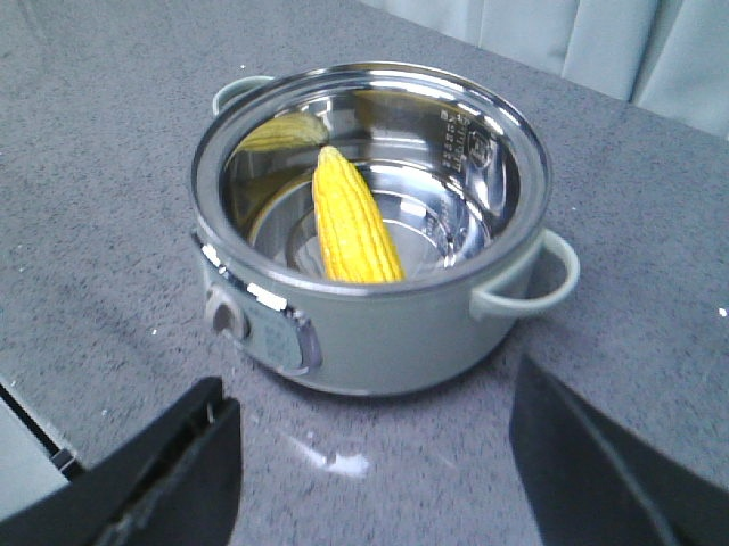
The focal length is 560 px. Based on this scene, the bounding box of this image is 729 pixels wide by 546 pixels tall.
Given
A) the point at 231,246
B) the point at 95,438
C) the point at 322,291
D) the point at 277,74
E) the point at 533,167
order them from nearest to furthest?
1. the point at 322,291
2. the point at 231,246
3. the point at 533,167
4. the point at 95,438
5. the point at 277,74

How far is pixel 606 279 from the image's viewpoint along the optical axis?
47.7cm

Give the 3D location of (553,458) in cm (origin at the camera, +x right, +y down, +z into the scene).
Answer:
(3.2, 3.3, 9.4)

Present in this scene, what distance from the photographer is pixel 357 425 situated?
39.2 cm

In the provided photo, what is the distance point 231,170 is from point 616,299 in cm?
32.2

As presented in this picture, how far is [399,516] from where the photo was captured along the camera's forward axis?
0.353 meters

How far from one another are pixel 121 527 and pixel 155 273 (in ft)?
1.460

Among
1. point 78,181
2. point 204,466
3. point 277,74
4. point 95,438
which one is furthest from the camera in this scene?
point 277,74

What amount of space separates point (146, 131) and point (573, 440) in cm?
62.1

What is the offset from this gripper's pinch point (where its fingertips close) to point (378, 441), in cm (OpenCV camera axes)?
(0.9, 9.3, 26.8)

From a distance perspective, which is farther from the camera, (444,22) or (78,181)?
(444,22)

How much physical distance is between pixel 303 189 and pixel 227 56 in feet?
1.135

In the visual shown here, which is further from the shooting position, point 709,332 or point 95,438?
point 709,332

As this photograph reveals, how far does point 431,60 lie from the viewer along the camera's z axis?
2.326 ft

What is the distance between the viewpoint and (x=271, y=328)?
0.331 metres

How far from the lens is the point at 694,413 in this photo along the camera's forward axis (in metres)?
0.396

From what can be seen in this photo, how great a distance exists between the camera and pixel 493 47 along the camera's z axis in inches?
28.02

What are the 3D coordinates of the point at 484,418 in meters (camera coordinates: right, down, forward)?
(0.087, 0.111, 0.395)

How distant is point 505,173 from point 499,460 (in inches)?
7.75

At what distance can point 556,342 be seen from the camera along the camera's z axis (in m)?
0.436

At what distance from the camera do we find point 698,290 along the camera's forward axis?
1.534 ft

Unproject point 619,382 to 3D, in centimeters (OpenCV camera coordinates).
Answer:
(18.9, 9.0, 41.3)

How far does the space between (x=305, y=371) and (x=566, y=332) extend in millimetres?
216

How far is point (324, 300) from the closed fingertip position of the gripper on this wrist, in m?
0.187

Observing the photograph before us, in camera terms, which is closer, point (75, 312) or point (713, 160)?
point (75, 312)

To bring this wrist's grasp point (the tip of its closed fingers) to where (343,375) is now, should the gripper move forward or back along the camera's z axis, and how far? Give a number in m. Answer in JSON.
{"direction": "forward", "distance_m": 0.238}

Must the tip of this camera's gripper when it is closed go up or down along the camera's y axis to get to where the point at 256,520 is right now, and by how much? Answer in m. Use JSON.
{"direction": "down", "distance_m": 0.131}
